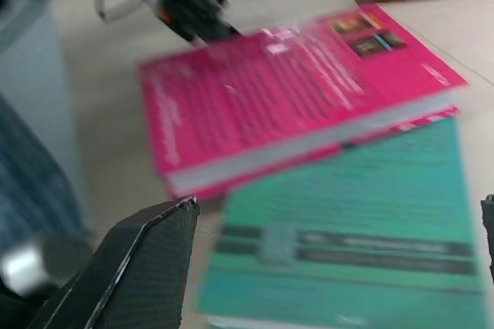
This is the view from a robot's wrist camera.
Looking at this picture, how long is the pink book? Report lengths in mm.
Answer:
243 millimeters.
